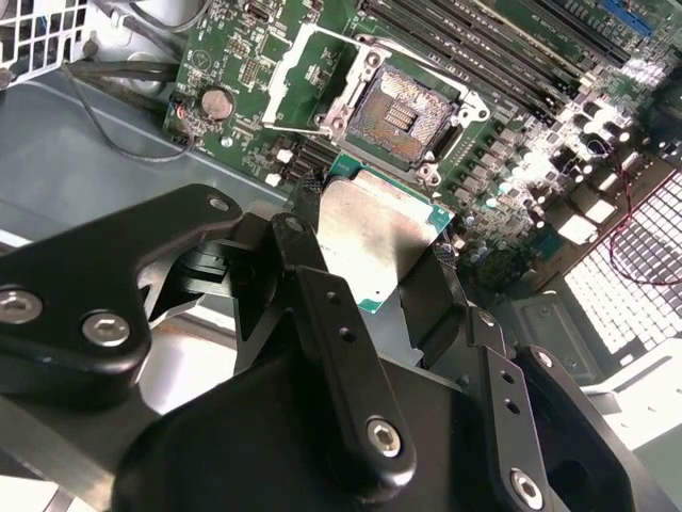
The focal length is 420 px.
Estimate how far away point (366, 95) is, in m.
0.275
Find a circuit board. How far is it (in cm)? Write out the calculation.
Pixel: (534, 88)
Opposite edges: (168, 132), (629, 132)
Apparent size = 629 - 168 = 461 px
Real size ≈ 31.9 cm
Depth = focal length · real size / apparent size = 420 · 31.9 / 461 = 29.1 cm
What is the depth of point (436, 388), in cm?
8.9
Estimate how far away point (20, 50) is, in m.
0.216
